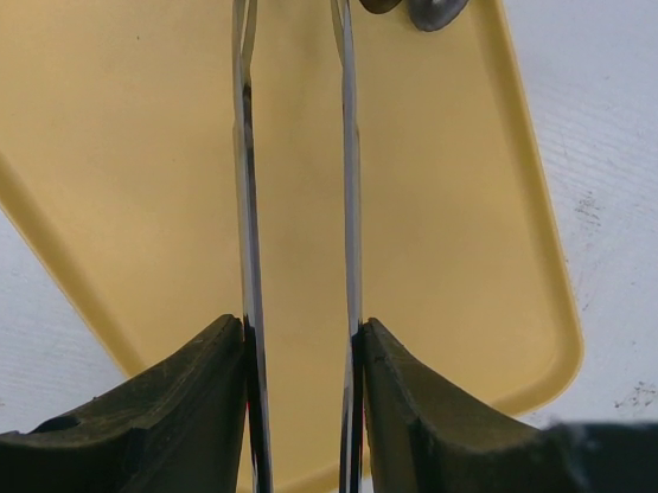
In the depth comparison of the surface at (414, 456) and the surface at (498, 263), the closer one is the surface at (414, 456).
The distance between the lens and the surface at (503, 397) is 30 cm.
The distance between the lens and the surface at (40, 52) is 21 cm.
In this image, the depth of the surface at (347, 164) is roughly 23 cm.
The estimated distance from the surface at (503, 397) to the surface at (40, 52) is 29 cm.
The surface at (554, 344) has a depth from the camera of 29 cm.
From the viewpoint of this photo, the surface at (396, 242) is 26 cm away.
